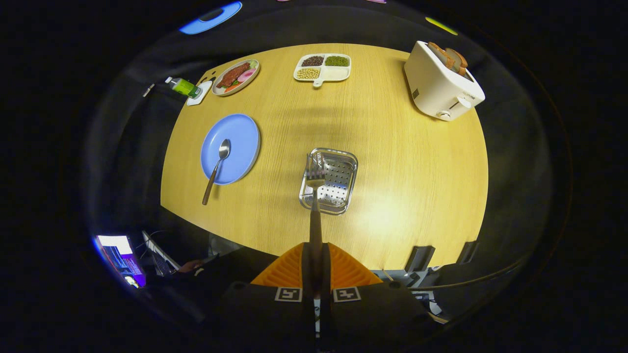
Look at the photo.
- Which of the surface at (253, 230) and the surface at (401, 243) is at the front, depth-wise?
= surface at (401, 243)
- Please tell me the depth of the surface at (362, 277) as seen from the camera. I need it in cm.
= 8.2
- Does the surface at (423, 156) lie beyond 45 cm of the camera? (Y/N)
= N
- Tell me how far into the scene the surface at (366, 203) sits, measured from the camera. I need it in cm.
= 31.5
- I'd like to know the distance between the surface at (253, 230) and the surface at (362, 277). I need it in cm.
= 34.8
